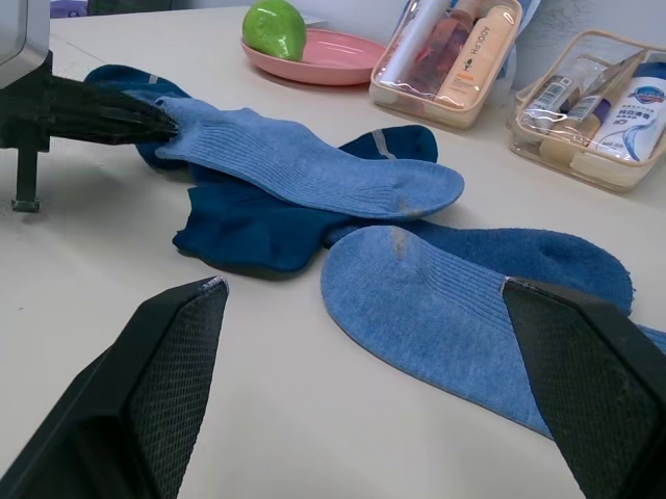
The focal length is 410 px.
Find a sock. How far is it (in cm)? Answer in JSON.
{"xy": [276, 155], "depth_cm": 28.1}
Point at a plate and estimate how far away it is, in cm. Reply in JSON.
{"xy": [336, 57], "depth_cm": 54.1}
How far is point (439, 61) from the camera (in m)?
0.411
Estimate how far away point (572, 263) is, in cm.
23.5
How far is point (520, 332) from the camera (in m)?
0.095
